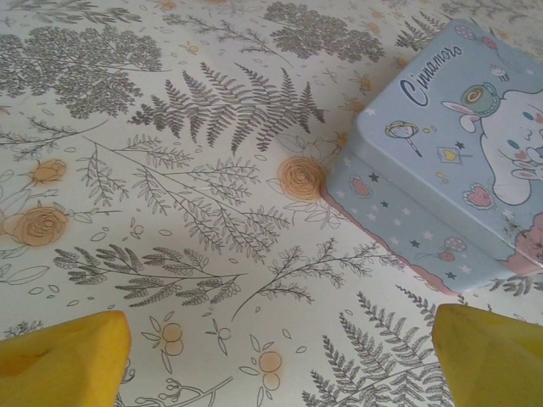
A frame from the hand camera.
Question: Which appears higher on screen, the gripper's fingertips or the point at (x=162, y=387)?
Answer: The gripper's fingertips are higher in the picture.

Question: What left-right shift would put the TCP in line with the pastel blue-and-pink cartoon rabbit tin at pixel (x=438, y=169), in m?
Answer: 0.087 metres right or so.

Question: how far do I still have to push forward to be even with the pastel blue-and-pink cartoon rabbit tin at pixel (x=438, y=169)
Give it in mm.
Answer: I'd say 101 millimetres.

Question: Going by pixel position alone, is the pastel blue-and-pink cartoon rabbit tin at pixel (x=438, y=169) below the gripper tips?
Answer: No.

